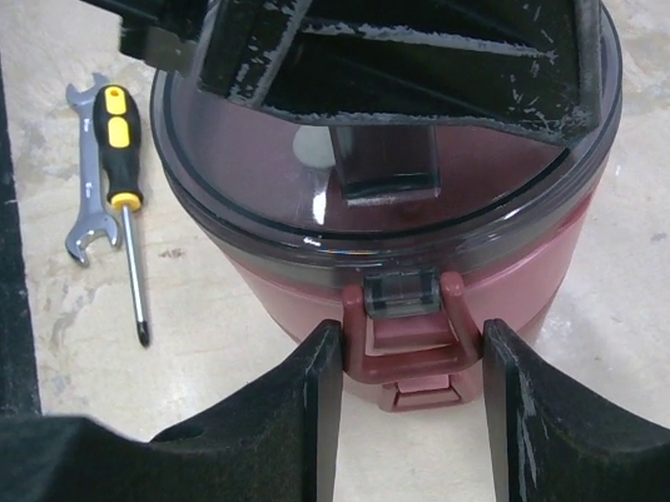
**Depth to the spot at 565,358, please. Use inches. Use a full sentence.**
The spot at 565,358 lies at roughly 11.2 in from the camera.

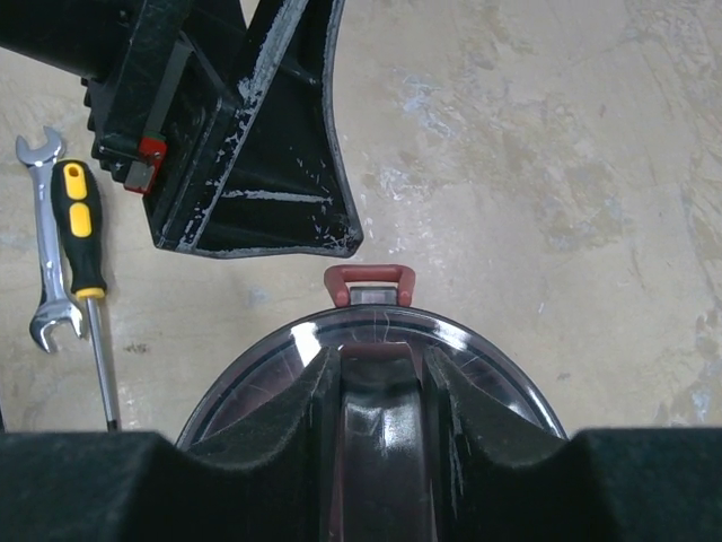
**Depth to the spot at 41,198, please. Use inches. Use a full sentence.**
The spot at 41,198 lies at roughly 14.5 in from the camera.

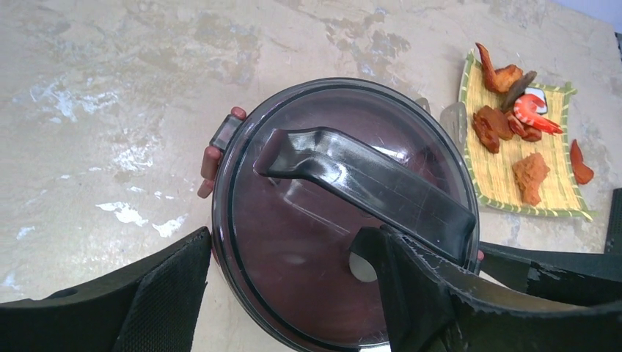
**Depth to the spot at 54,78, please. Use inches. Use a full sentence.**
The spot at 54,78 lies at roughly 11.2 in from the camera.

